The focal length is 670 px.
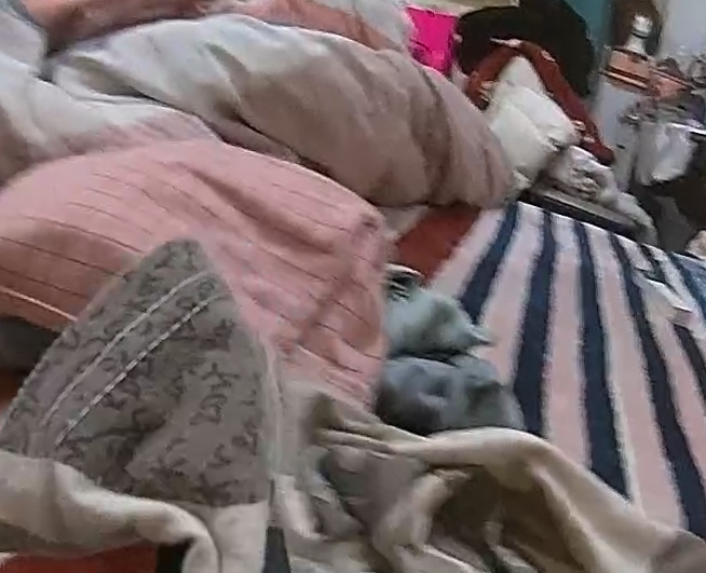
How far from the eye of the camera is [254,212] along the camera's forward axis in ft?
1.205

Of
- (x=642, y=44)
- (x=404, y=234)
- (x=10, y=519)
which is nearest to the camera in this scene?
(x=10, y=519)

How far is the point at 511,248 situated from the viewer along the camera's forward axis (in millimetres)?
950

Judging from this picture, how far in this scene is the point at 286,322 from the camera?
0.339 meters

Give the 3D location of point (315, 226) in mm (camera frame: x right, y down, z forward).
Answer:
(-20, -33, 365)

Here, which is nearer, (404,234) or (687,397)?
(687,397)

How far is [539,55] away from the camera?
197.5 centimetres

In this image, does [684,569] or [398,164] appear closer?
[684,569]

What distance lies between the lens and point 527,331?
64.5 cm

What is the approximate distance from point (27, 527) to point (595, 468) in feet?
1.317

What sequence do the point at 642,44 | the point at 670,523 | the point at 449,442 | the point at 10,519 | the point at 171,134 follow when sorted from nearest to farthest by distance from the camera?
the point at 10,519 < the point at 449,442 < the point at 670,523 < the point at 171,134 < the point at 642,44

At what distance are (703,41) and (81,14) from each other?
2873 mm

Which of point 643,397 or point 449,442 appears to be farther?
point 643,397

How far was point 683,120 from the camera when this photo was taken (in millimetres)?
2456

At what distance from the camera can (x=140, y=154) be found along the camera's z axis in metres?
0.373

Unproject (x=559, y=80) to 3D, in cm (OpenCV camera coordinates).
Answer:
(67.6, -66.0, 198.4)

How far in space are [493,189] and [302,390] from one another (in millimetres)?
883

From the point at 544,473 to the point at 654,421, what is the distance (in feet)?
0.961

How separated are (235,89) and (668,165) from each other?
148.4 cm

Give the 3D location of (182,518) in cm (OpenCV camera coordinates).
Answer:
(-2.7, 3.8, 10.1)

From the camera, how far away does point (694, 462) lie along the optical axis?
18.56 inches

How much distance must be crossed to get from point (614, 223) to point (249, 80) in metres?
1.490

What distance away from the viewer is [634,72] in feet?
8.904
